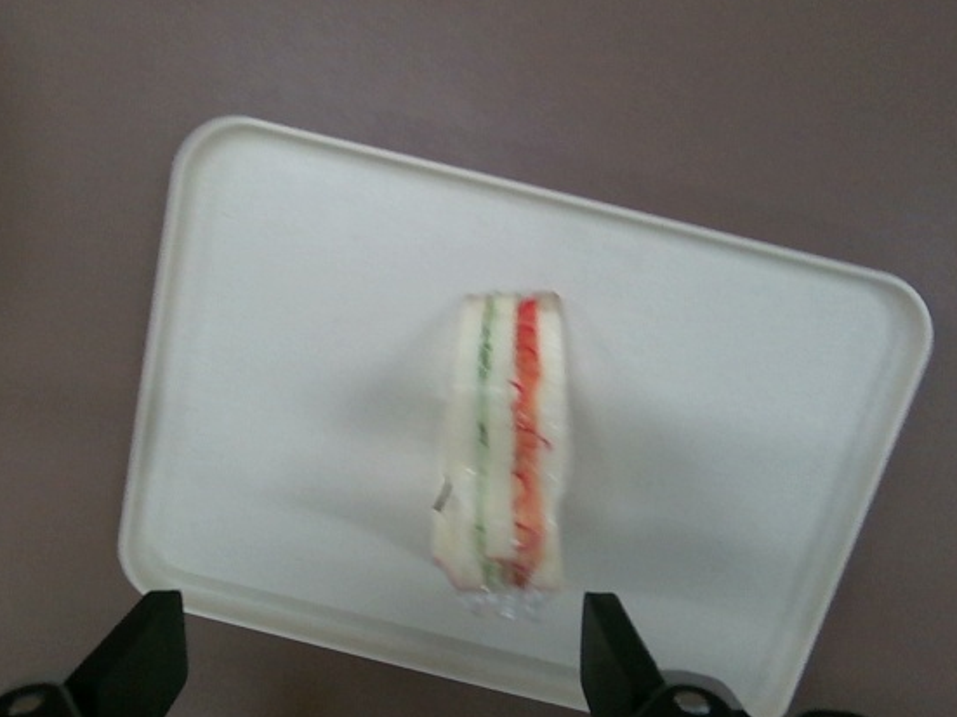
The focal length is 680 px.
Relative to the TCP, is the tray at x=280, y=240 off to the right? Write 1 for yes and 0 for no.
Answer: 0
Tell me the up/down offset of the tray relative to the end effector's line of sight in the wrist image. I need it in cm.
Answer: 9.5 centimetres up
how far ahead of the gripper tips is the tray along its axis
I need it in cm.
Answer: Approx. 19.7 centimetres
